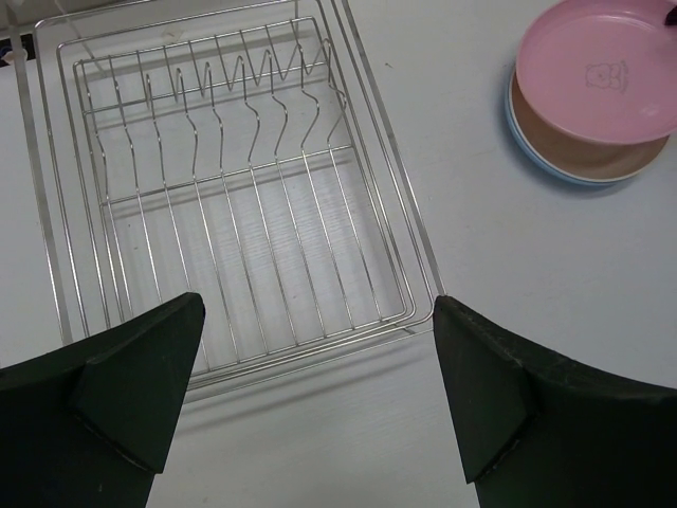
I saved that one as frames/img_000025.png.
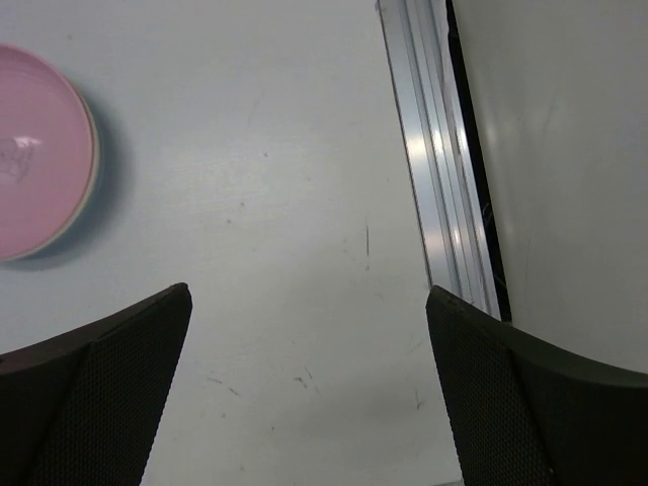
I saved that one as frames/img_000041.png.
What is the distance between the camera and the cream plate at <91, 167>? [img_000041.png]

36.8 cm

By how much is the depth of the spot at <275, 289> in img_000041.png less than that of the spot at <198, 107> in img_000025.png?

7.7 cm

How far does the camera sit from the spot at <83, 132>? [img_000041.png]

39.8 cm

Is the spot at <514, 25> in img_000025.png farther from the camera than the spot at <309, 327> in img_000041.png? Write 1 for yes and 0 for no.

1

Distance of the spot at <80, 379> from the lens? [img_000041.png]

8.2 cm

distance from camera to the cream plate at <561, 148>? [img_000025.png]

47.6 cm

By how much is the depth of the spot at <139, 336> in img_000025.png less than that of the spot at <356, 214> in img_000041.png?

30.5 cm

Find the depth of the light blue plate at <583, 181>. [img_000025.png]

47.2 cm

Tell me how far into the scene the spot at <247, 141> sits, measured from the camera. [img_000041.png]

41.0 cm

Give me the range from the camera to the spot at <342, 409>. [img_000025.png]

43.1 cm

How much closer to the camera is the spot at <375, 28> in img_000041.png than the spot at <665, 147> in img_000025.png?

9.8 cm

